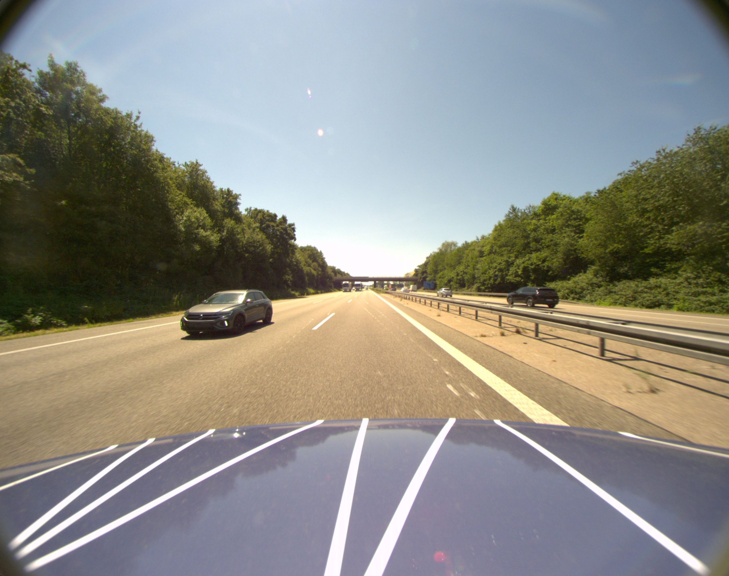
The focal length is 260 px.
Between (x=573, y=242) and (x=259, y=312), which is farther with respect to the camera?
(x=573, y=242)

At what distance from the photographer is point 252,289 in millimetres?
36804

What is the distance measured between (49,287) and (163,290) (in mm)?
7911

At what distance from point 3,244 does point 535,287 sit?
181 ft

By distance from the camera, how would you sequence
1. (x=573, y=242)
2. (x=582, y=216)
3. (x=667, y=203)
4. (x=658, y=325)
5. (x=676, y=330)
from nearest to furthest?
1. (x=676, y=330)
2. (x=658, y=325)
3. (x=667, y=203)
4. (x=573, y=242)
5. (x=582, y=216)

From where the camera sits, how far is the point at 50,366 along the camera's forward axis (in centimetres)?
605

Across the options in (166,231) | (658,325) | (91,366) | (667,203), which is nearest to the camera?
(91,366)

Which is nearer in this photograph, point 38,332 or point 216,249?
point 38,332

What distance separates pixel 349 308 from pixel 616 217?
3318 centimetres

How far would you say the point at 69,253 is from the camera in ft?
48.4

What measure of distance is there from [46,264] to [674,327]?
3028cm

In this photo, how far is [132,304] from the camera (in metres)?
18.1

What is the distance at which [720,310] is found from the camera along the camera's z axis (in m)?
19.6

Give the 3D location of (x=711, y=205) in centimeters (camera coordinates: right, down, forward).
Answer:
(3021, -746, 2235)

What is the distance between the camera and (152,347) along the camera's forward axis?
778cm

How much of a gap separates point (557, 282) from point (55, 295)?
5110cm

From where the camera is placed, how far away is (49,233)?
13.8 m

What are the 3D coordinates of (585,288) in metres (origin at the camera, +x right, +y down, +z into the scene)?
(27.70, -0.31, 32.27)

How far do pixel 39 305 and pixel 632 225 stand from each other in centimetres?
5195

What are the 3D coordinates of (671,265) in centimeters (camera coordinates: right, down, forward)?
(2938, -241, 2462)

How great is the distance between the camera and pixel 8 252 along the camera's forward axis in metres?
12.8

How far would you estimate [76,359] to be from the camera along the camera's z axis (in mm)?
6620

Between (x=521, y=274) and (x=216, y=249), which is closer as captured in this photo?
(x=216, y=249)
